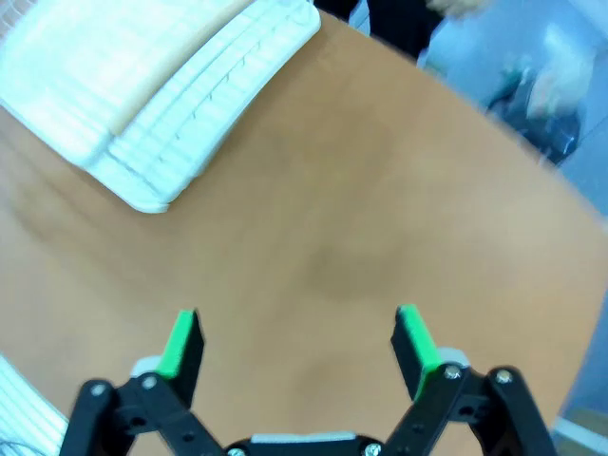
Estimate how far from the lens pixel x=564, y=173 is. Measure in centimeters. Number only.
122.9
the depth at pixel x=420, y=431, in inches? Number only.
2.9
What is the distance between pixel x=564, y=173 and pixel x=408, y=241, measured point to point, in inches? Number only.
56.0
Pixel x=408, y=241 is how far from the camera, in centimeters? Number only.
33.8
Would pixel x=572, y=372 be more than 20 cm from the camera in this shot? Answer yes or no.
yes
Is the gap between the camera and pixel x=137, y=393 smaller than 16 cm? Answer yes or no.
yes
